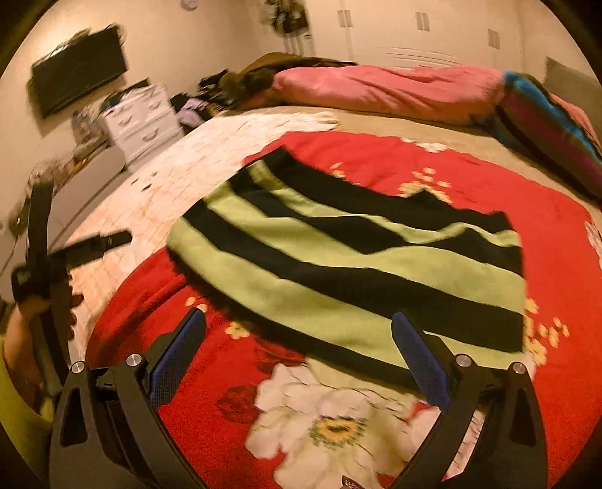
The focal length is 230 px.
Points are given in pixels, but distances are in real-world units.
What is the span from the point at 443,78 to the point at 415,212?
655mm

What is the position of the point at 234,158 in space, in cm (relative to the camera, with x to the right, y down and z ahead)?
(-16.0, -22.0, 53.1)

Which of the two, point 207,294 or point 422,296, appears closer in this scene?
point 422,296

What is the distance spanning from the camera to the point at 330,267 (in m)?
0.217

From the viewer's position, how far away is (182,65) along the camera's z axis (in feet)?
4.868

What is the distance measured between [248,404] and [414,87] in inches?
34.71

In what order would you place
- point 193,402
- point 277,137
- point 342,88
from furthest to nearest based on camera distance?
point 342,88 > point 277,137 > point 193,402

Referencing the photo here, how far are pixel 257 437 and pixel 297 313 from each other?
124mm

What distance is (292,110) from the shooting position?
79.6 cm

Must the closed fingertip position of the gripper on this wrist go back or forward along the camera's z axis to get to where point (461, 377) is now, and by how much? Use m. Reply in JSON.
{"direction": "back", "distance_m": 0.074}

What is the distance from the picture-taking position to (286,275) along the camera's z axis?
21.7 centimetres

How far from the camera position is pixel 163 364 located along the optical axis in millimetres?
67

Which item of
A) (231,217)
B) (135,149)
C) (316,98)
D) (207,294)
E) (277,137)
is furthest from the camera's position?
(135,149)

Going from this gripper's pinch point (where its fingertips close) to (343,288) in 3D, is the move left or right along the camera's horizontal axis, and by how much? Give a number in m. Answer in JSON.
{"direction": "right", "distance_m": 0.039}

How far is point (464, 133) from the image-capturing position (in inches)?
20.33

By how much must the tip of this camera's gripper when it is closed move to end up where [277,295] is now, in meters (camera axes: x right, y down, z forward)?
(-0.020, 0.008, 0.080)

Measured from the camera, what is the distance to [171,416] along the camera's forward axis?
16.1 cm

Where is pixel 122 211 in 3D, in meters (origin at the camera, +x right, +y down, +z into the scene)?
(-0.467, -0.093, 0.477)

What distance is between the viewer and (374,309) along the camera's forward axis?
19.3cm

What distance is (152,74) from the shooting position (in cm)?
124.8

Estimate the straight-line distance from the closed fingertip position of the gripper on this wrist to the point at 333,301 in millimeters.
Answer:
78

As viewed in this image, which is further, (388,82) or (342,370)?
(388,82)

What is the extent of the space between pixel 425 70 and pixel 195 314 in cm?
96.0

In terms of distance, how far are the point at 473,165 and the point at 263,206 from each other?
430 millimetres

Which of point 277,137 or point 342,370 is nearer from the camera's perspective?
point 342,370

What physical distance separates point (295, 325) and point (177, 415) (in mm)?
160

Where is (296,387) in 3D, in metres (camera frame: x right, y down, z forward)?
(-0.002, 0.123, 0.176)
